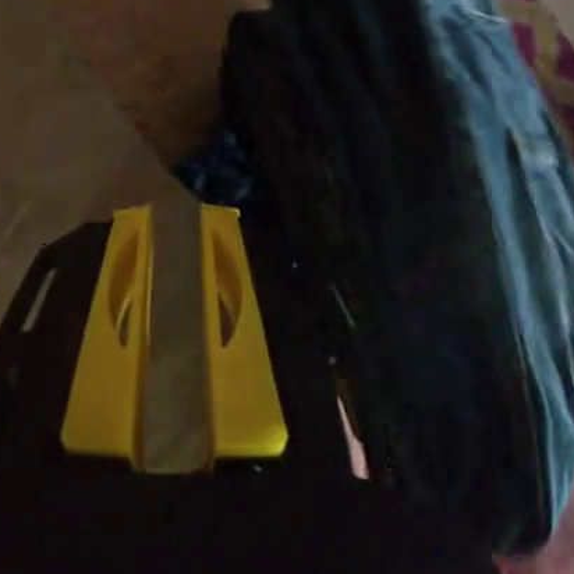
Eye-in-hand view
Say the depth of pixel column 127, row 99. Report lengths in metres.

0.275

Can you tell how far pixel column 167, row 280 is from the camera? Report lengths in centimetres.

26.9

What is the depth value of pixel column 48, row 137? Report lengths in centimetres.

23.4

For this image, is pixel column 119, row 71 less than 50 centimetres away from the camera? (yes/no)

Yes.

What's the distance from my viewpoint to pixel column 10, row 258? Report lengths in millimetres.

210

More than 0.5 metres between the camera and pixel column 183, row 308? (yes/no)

No.

